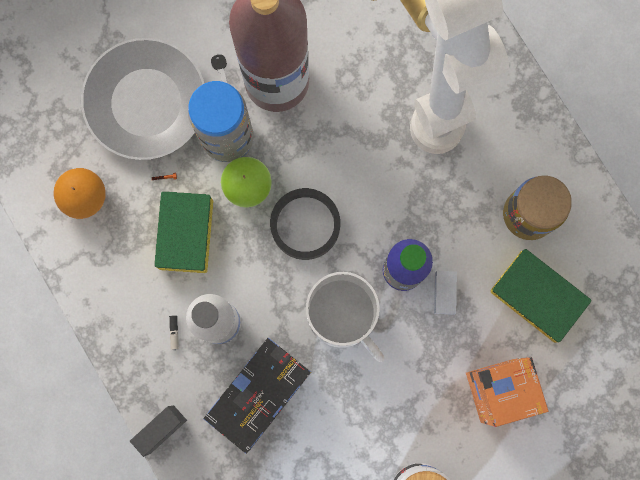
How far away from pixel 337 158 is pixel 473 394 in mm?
358

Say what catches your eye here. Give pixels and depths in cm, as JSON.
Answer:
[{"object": "bottle", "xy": [213, 319], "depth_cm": 117.5}]

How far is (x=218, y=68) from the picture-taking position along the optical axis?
139.5 centimetres

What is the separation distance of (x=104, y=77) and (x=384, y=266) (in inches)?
17.84

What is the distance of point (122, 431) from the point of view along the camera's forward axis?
2198 millimetres

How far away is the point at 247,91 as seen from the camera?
4.496 ft

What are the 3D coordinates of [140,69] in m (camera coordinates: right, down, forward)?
(-0.243, -0.230, 1.394)

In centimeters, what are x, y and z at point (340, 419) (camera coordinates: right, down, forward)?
(2.7, 23.2, 133.6)

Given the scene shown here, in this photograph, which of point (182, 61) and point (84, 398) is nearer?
point (182, 61)

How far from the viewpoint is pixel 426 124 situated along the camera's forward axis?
4.218 feet

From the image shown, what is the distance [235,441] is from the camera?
1.262 metres

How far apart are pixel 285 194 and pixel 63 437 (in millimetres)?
1094

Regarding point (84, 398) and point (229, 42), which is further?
point (84, 398)

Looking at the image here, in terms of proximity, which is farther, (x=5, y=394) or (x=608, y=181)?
(x=5, y=394)

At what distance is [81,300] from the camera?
1.357 meters

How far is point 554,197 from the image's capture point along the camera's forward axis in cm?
127.1

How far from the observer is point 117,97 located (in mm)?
1389

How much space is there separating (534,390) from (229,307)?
1.229ft
